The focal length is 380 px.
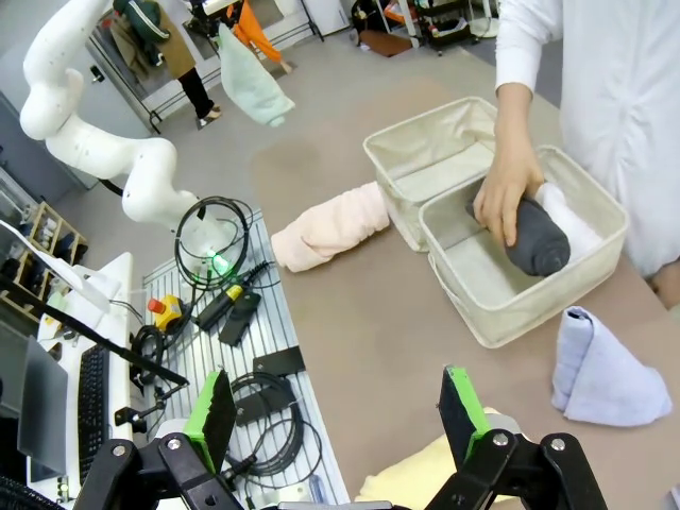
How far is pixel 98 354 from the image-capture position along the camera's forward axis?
3.220 ft

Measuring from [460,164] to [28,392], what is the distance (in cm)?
125.8

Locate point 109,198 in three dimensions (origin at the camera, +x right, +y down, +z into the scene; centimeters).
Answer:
(-240.3, -69.5, 348.9)

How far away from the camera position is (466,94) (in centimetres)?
230.4

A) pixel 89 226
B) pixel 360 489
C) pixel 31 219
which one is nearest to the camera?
pixel 360 489

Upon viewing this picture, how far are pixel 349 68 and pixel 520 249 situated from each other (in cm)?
302.6

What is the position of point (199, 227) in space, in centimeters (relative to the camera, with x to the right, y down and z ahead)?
(-37.3, -9.7, 97.1)

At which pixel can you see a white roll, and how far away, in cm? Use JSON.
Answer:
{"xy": [574, 219], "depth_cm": 54.7}

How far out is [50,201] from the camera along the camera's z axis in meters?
4.141

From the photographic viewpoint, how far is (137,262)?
2625mm

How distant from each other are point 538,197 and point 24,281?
3.365 meters

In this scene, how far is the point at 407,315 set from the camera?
2.151ft

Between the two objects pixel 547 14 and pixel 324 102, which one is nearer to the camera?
pixel 547 14

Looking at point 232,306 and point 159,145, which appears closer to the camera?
point 159,145

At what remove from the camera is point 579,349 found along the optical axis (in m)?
0.384

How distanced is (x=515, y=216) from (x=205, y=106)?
11.010ft

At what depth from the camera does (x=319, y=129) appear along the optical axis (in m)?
1.069

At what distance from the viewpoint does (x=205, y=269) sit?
1.036 m
